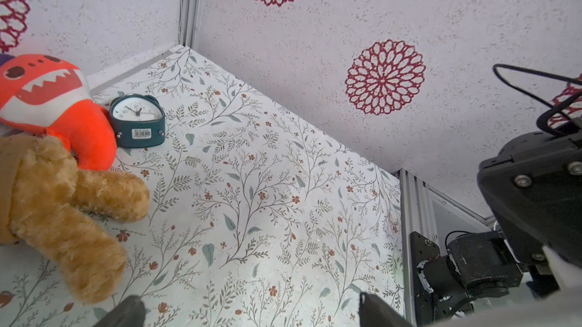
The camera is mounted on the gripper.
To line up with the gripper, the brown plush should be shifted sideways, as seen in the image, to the right.
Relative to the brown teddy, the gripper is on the right.
